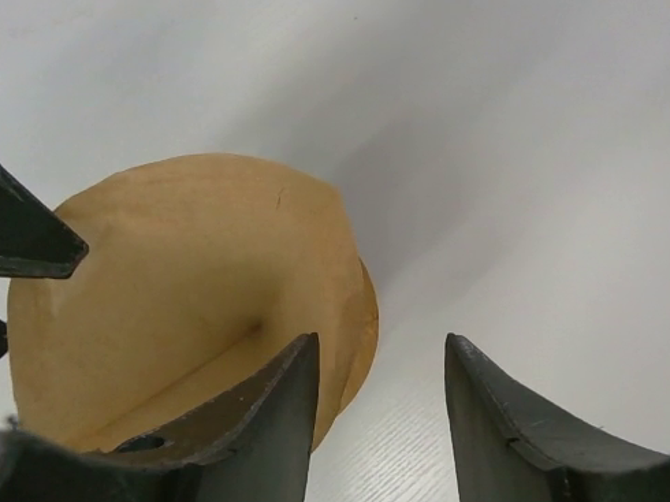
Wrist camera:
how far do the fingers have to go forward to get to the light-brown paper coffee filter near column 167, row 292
about 0.030 m
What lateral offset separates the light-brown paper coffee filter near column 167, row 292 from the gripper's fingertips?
0.072 m left
